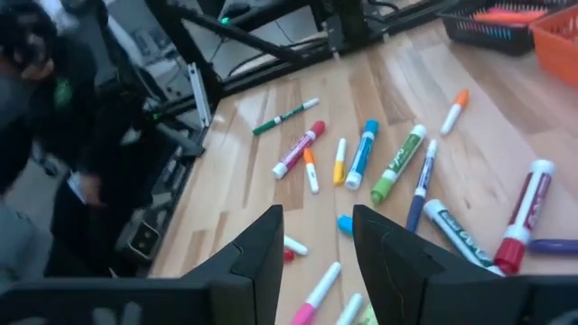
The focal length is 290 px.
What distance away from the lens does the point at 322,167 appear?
415 mm

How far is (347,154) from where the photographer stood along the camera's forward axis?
413 millimetres

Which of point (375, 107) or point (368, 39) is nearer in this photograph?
point (375, 107)

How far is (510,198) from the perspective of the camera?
280mm

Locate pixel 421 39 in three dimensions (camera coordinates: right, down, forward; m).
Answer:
(0.249, -0.236, 0.552)

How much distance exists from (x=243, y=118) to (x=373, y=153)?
312mm

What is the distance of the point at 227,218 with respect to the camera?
1.374ft

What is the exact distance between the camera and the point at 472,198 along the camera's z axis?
0.968 feet

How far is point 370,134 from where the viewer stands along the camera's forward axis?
15.87 inches

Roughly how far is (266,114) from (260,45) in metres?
0.166

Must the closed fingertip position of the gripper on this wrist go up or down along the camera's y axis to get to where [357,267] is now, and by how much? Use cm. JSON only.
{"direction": "down", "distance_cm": 8.6}

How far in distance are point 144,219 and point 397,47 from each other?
54.2 centimetres

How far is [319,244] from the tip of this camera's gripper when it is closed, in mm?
233

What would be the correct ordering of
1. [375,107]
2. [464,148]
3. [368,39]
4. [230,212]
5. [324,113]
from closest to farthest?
[464,148] < [230,212] < [375,107] < [324,113] < [368,39]

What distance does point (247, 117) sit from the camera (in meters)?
0.609

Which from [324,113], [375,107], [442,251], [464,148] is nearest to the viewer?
[442,251]

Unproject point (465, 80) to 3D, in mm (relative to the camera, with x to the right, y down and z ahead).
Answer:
(255, -120, 422)

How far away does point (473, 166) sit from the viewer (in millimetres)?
319

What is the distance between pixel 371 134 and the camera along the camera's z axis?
402 millimetres

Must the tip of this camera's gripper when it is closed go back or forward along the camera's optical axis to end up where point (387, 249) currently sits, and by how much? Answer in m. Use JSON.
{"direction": "back", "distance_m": 0.035}

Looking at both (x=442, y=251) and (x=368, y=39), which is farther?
(x=368, y=39)

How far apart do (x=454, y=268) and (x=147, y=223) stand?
0.448m

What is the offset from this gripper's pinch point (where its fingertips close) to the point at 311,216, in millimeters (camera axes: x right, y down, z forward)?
(15, 47, 253)

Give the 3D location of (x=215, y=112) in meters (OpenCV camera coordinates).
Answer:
(-0.177, -0.121, 0.693)

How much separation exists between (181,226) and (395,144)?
13.24 inches

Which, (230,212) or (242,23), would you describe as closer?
(230,212)

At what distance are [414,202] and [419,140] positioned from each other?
9.4 cm
